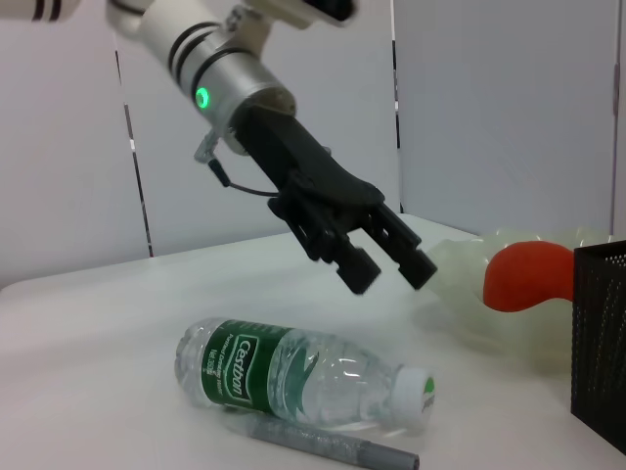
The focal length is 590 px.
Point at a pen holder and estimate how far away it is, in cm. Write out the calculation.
Pixel: (599, 343)
Edges: (598, 246), (598, 434)
Size in the image = 434 − 246 = 188 px
Physical size ≈ 11.1 cm
Distance from the camera = focal length × physical size / size in the image = 590 × 11.1 / 188 = 34.8 cm
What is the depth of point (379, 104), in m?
0.924
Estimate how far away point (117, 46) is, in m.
0.789
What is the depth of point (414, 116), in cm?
89.6
